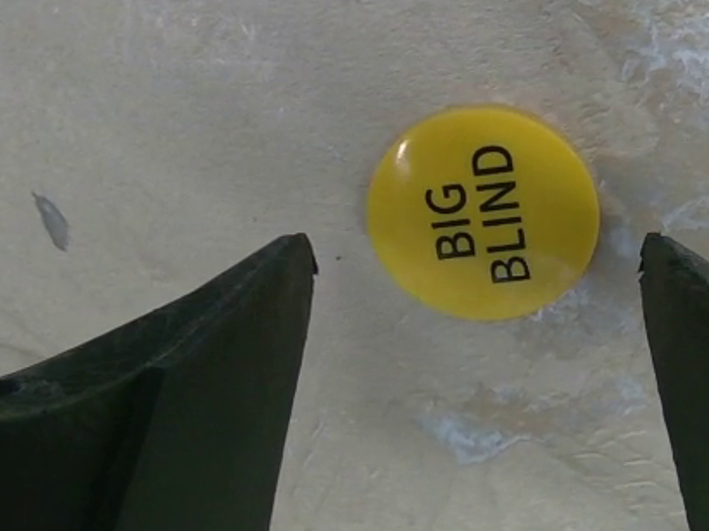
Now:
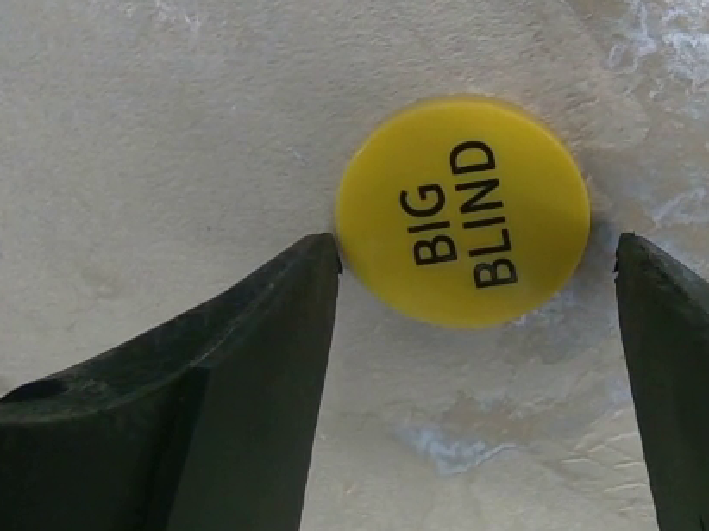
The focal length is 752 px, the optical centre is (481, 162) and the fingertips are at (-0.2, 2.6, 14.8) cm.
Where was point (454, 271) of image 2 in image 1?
[472, 266]
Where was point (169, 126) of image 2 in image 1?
[224, 125]
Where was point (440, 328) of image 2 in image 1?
[461, 320]
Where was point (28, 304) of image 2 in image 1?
[91, 283]
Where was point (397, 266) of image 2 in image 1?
[421, 259]
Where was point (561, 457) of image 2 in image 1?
[574, 452]
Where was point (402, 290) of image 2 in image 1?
[426, 283]
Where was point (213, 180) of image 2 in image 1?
[260, 174]
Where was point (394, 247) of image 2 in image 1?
[418, 241]
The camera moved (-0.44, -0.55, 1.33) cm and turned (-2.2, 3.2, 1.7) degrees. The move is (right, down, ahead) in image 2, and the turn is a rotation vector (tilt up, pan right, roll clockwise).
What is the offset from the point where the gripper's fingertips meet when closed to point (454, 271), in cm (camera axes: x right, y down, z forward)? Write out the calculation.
Match in image 1: (472, 266)
Lens distortion: small
Corrected for the turn = (472, 266) rotated by (2.2, -3.2, -1.7) degrees = (433, 238)
Parallax in y = 238 - 271 = -33 px
Pixels from centre = 238 - 162 = 76 px
Depth = (focal length * move down - pixels from centre * move ahead) / parallax = (752 * (-0.55) - 76 * 1.33) / (-33) = (-413.6 - 101.08) / (-33) = -514.68 / (-33) = 15.6 cm
Right of the camera = (x - centre x) * depth / focal length = (454 - 481) * 15.6 / 752 = -0.6 cm
Down from the camera = (y - centre y) * depth / focal length = (271 - 162) * 15.6 / 752 = 2.3 cm
From the fingertips = (right, down, depth) - fingertips = (-0.6, 2.3, 15.6) - (-0.2, 2.6, 14.8) = (-0.4, -0.3, 0.8) cm
Would the fingertips close on that exact spot? maybe
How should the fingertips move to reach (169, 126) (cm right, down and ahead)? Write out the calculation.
Match in image 1: (224, 125)
Lens distortion: small
Corrected for the turn = (224, 125) rotated by (2.2, -3.2, -1.7) degrees = (174, 103)
Parallax in y = 103 - 126 = -23 px
Pixels from centre = 103 - 162 = -59 px
Depth = (focal length * move down - pixels from centre * move ahead) / parallax = (752 * (-0.55) - (-59) * 1.33) / (-23) = (-413.6 - (-78.47)) / (-23) = -335.13 / (-23) = 14.6 cm
Right of the camera = (x - centre x) * depth / focal length = (169 - 481) * 14.6 / 752 = -6.1 cm
Down from the camera = (y - centre y) * depth / focal length = (126 - 162) * 14.6 / 752 = -0.7 cm
From the fingertips = (right, down, depth) - fingertips = (-6.1, -0.7, 14.6) - (-0.2, 2.6, 14.8) = (-5.9, -3.3, -0.2) cm
Would the fingertips close on that exact spot? no
